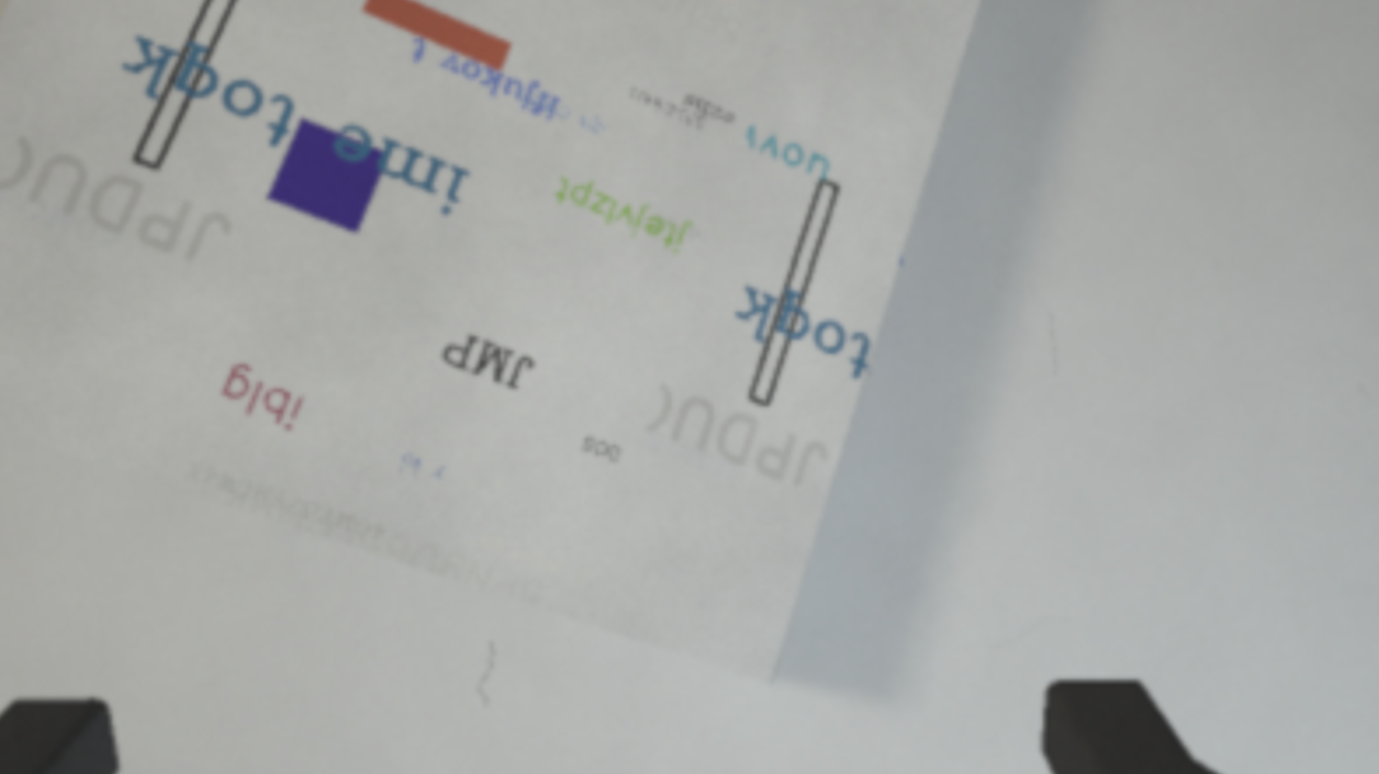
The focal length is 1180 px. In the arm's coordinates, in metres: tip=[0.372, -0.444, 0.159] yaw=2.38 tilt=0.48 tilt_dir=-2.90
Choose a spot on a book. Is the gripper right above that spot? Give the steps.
Book: pixel (498, 57)
Where the gripper would land: (458, 605)
Gap right in the picture: about 0.004 m
Gap up in the picture: about 0.099 m
Picture right, in the arm's axes = (cos(yaw), sin(yaw)) = (cos(2.38), sin(2.38)) = (-0.724, 0.690)
Picture up, in the arm's axes = (-sin(yaw), cos(yaw)) = (-0.690, -0.724)
Move = gap right * picture right + gap up * picture up = 0.004 * (-0.724, 0.690) + 0.099 * (-0.690, -0.724) = (-0.071, -0.069) m
Goal = tip + move = (0.372, -0.444) + (-0.071, -0.069) = (0.301, -0.513) m
Length of the move = sqrt((-0.071)^2 + (-0.069)^2) = 0.099 m
Lined up (within 0.02 m)? 0.099 >= 0.02, so no
